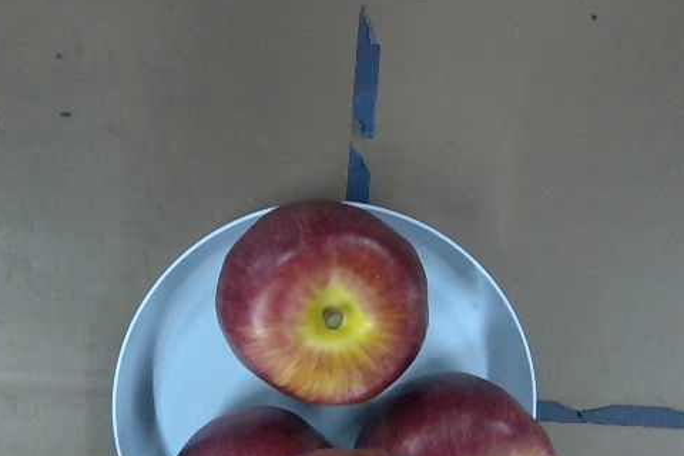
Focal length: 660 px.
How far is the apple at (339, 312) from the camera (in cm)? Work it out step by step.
Physical span ~ 7.5 cm
Opposite edges: (240, 237), (408, 365)
Apparent span = sqrt((408 - 240)**2 + (365 - 237)**2) = 211 px
Depth = focal length * physical span / apparent span = 660 * 7.5 / 211 = 23.5 cm
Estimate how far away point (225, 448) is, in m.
0.256
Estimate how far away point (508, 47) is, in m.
0.279
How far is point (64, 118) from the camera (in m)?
0.283
